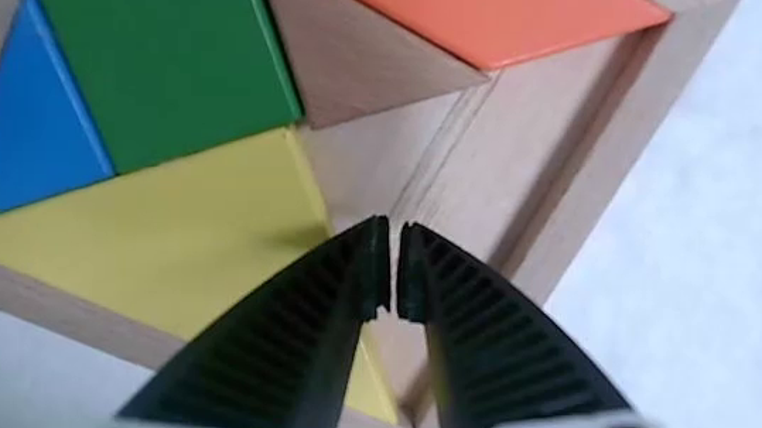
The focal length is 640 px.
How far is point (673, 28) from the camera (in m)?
0.12
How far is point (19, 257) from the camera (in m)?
0.12
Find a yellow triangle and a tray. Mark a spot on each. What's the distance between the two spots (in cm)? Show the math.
Yellow triangle: pixel (170, 238), depth ≈ 12.6 cm
Tray: pixel (614, 146), depth ≈ 12.6 cm
Gap in the image plane ≈ 9.0 cm
Depth gap = 12.6 - 12.6 = 0.0 cm
Total distance = √(gap in the image plane² + depth gap²) = √(9.0² + 0.0²) = 9.0 cm
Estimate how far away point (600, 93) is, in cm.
12.9
